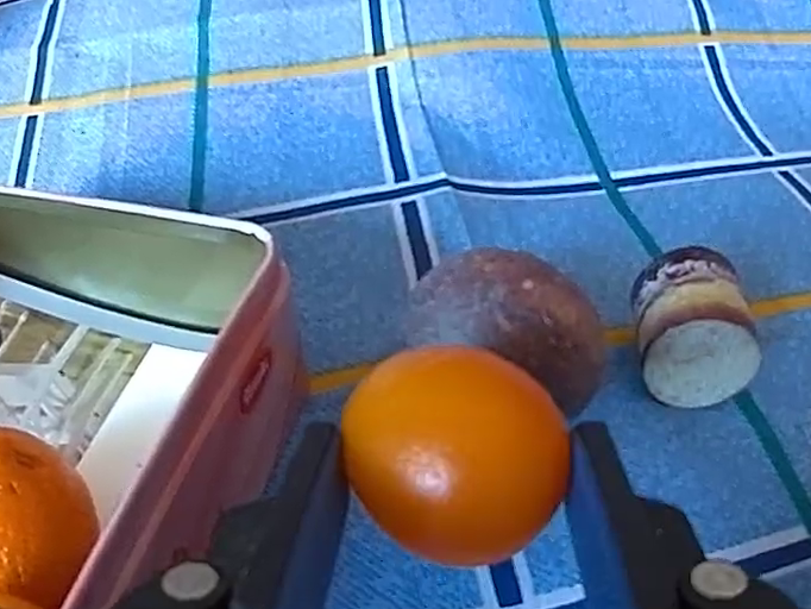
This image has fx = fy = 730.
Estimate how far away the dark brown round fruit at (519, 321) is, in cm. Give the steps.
Actual size ≈ 4.6 cm
Opposite edges: (422, 278), (606, 360)
Size in pixels = √((606 − 422)² + (360 − 278)²) = 201 px
Distance from the camera = focal length × actual size ÷ size in pixels = 730 × 4.6 ÷ 201 = 16.7 cm
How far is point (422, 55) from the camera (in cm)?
30.1
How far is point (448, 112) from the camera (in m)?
0.291
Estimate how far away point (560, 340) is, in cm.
15.6
